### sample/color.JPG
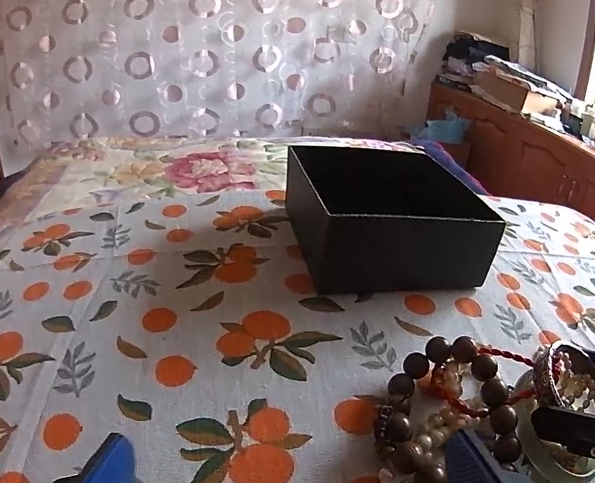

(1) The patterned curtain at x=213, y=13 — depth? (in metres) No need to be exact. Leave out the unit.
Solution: 1.7
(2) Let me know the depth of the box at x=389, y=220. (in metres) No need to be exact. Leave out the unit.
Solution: 0.2
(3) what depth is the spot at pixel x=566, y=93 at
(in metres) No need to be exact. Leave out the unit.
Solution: 1.6
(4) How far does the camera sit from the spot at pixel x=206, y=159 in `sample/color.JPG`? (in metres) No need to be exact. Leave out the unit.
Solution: 1.2
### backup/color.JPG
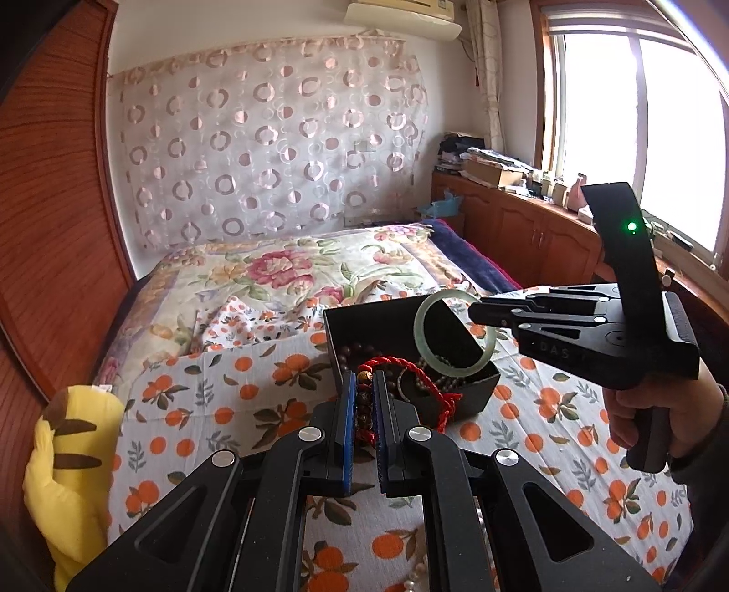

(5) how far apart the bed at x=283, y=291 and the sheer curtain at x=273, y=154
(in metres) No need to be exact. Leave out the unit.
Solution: 1.3
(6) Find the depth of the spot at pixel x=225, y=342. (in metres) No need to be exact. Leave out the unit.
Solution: 0.7
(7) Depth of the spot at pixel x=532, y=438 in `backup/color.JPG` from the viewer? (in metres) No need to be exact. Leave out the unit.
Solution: 0.2
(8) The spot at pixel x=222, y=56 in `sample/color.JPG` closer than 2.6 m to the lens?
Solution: Yes.
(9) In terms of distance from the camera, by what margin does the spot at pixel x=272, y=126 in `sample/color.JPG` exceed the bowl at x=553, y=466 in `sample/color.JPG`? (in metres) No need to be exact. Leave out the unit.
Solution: 2.0
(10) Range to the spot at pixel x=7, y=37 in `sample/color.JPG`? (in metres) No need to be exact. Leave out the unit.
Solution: 1.5
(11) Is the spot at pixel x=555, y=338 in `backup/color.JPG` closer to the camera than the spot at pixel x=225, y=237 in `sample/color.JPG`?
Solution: Yes.
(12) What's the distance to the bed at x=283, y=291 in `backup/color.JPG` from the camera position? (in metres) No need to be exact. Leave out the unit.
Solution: 0.9
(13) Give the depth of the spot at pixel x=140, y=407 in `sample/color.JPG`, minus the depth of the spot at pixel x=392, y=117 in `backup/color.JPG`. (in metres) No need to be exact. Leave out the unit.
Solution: -1.6
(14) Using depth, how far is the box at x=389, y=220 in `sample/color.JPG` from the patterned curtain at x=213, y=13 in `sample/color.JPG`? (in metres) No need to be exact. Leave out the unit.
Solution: 2.0
